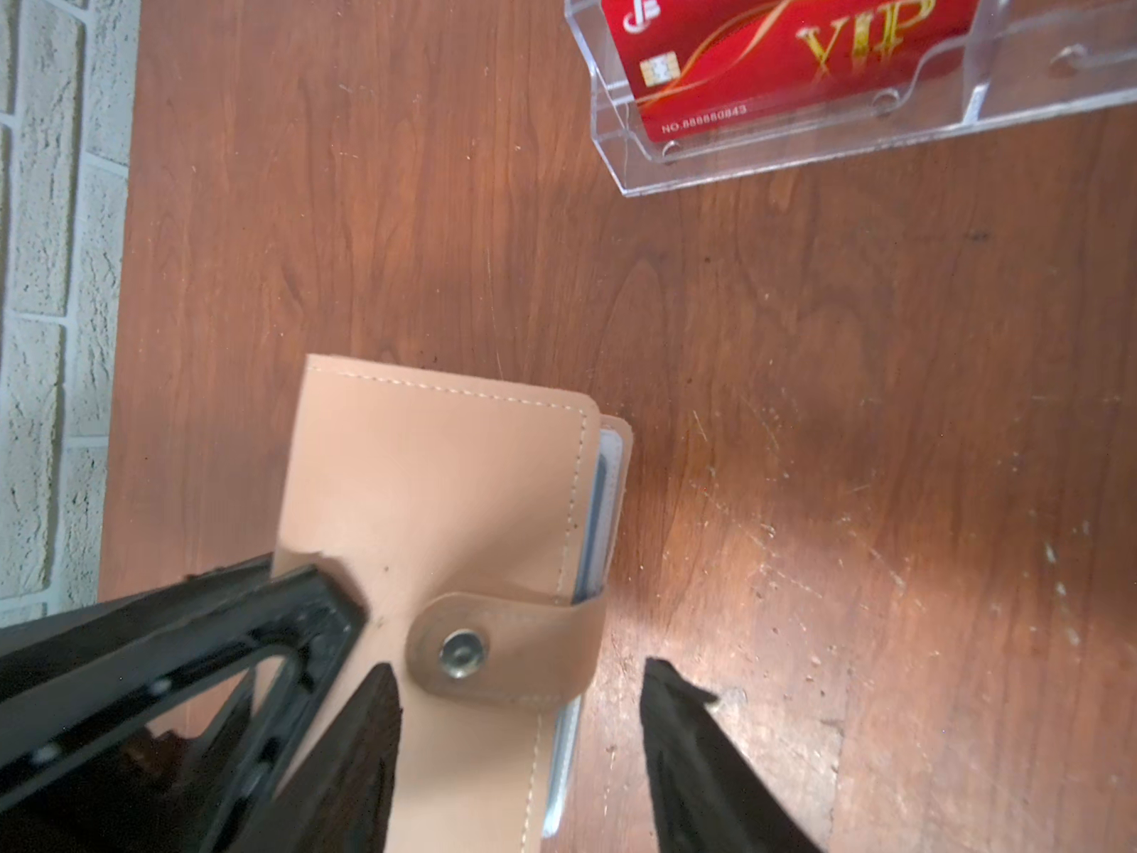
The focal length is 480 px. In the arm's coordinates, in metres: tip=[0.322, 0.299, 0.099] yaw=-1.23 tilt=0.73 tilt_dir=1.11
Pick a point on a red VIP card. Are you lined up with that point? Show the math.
Red VIP card: pixel (720, 60)
Spot straight below the gripper: (658, 581)
Gap right in the picture ≈ 0.026 m
Gap up in the picture ≈ 0.151 m
Picture right, in the arm's axes = (cos(yaw), sin(yaw)) = (cos(-1.23), sin(-1.23)) = (0.334, -0.942)
Picture up, in the arm's axes = (-sin(yaw), cos(yaw)) = (0.942, 0.334)
Move = gap right · picture right + gap up · picture up = 0.026 · (0.334, -0.942) + 0.151 · (0.942, 0.334) = (0.151, 0.026) m
Target = tip + move = (0.322, 0.299) + (0.151, 0.026) = (0.473, 0.325) m
Length of the move = √(0.151² + 0.026²) = 0.153 m
Lined up (within 0.02 m)? 0.153 ≥ 0.02, so no
